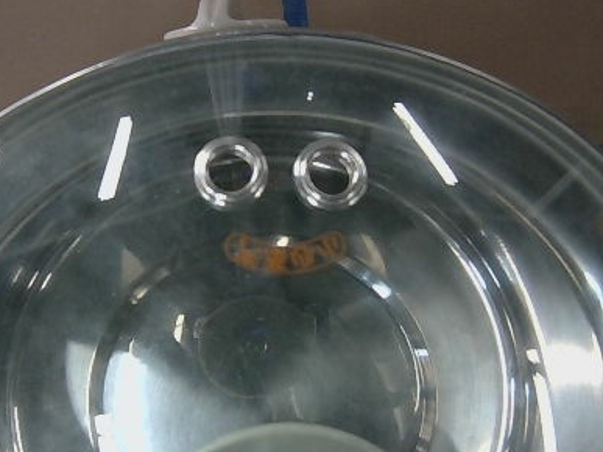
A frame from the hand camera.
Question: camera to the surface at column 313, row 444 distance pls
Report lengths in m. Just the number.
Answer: 0.157

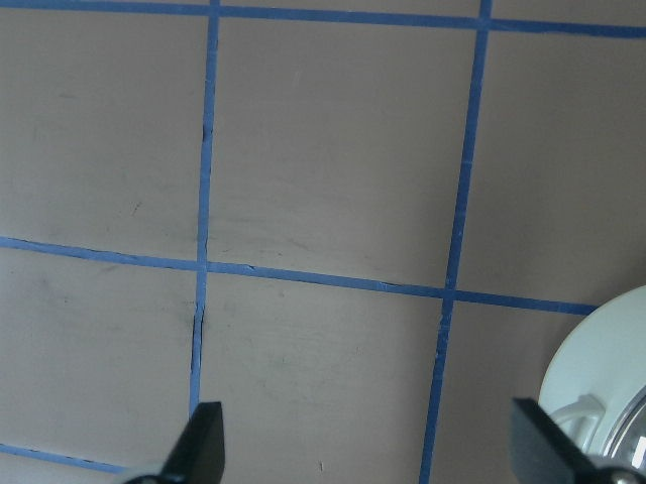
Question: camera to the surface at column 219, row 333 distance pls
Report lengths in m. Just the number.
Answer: 0.470

